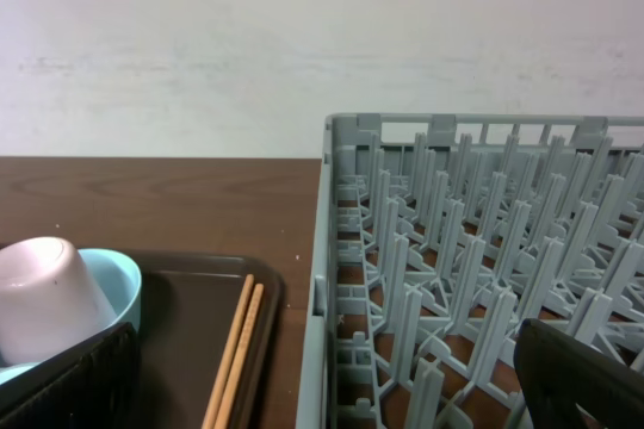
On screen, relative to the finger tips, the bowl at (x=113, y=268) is higher.
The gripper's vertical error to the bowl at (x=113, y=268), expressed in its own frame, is 10.0 cm down.
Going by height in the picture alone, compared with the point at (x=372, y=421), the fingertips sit higher.
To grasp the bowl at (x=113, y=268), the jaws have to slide left.
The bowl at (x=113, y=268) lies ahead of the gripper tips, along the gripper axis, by 19.2 cm.
